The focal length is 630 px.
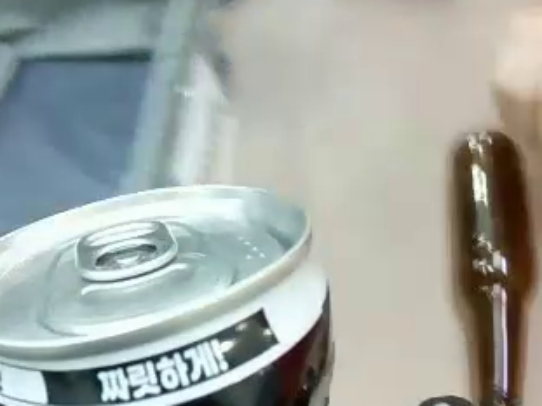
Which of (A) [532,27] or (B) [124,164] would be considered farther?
(B) [124,164]

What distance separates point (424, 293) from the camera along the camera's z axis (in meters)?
0.404

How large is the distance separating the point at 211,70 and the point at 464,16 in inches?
11.38

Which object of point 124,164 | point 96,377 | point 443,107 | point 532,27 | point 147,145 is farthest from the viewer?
point 443,107

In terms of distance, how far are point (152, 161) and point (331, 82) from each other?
237mm

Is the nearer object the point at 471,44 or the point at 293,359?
the point at 293,359

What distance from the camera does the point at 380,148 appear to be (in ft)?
1.568

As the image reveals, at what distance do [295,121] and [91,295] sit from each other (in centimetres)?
40.6

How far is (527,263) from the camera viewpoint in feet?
1.201

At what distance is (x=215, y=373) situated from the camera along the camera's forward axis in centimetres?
8.9

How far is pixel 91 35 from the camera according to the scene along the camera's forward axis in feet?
1.718

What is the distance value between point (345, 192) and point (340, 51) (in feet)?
0.517

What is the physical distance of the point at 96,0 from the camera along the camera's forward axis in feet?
1.673

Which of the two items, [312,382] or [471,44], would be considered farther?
[471,44]

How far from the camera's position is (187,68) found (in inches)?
15.37

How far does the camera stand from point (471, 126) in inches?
19.45

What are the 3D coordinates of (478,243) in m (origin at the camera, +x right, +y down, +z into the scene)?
(0.129, 0.024, 0.378)

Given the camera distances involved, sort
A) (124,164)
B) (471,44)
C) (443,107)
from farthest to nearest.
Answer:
(471,44), (443,107), (124,164)

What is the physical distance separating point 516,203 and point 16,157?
0.362 m

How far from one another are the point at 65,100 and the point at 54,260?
1.359 ft

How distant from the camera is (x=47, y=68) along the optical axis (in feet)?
1.698

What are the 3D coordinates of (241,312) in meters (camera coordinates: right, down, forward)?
(-0.004, 0.017, 0.095)

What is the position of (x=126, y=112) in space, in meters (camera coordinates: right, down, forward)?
(-0.113, -0.072, 0.487)
